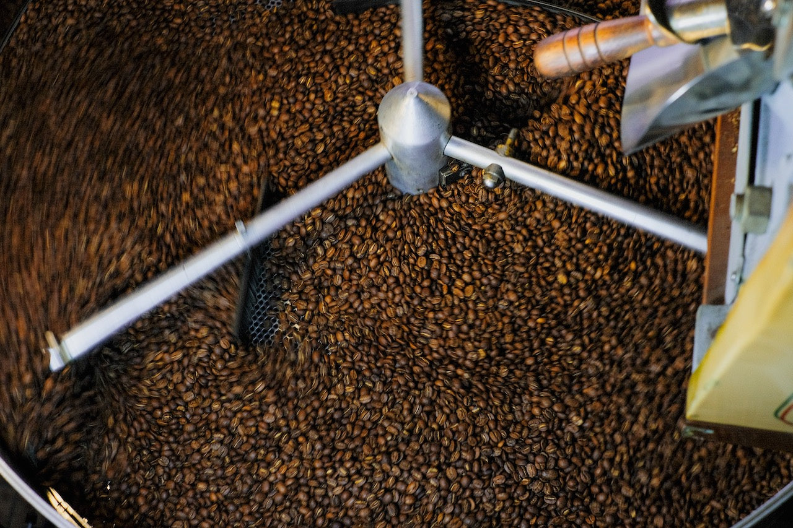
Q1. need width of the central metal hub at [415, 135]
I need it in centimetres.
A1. Just about 5.9 cm.

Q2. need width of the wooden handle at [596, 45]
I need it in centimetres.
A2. Just about 2.8 cm.

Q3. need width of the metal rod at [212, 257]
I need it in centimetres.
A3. Just about 1.8 cm.

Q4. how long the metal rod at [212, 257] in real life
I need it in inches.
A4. I make the metal rod at [212, 257] about 12.8 in.

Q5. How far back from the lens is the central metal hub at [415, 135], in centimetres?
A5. I'd estimate 80.6 cm.

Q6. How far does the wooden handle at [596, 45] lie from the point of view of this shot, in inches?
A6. 25.7 in from the camera.

